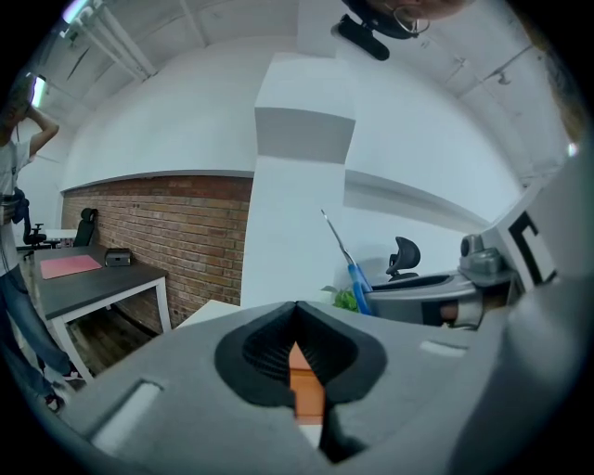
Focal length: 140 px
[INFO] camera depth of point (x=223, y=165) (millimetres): 644
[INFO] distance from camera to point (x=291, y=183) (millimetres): 595
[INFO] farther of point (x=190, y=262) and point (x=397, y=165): point (x=190, y=262)
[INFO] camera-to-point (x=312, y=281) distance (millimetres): 597
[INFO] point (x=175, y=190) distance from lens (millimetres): 785
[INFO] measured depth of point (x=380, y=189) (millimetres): 790
